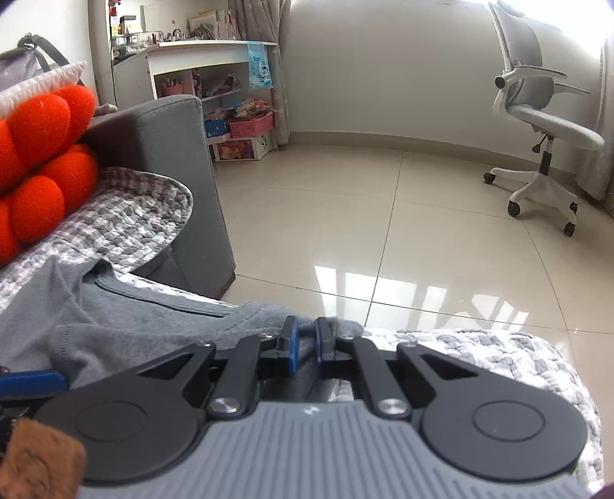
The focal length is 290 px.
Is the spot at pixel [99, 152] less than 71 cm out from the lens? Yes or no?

Yes.

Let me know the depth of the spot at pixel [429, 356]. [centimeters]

~7.8 cm.

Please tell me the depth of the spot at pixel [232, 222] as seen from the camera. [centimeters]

~108.0 cm.

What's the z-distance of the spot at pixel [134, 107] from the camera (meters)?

~0.401 m.

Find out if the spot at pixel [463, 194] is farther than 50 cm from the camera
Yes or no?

Yes.

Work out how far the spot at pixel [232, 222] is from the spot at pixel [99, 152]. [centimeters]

~66.4 cm.

